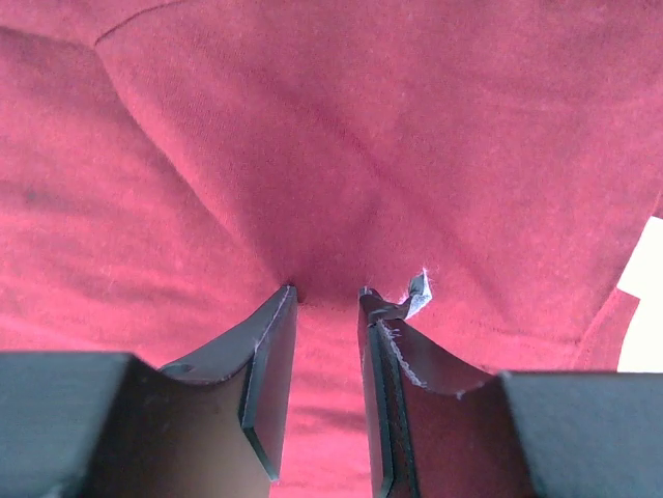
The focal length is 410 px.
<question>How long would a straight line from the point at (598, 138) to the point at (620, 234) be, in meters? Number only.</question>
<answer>0.044</answer>
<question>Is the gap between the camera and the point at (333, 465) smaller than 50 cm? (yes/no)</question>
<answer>yes</answer>
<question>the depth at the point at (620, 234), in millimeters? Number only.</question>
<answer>168</answer>
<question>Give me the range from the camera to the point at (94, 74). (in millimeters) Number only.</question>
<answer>140</answer>
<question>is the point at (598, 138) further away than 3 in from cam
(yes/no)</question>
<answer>yes</answer>
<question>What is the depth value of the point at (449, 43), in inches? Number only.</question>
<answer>5.4</answer>
